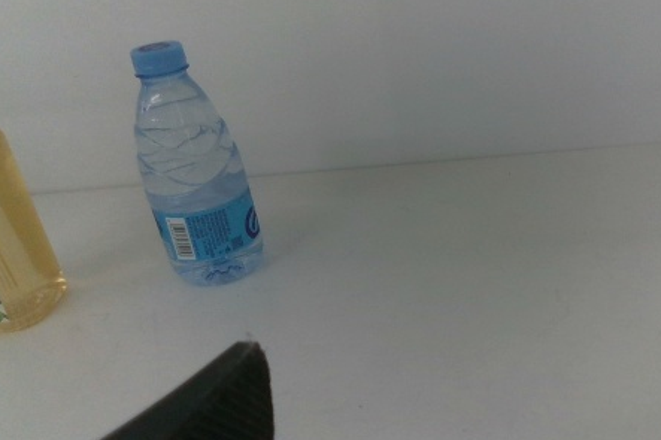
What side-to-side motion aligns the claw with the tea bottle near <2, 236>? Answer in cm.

28.6 cm to the left

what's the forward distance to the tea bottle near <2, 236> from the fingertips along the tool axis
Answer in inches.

~11.7 in

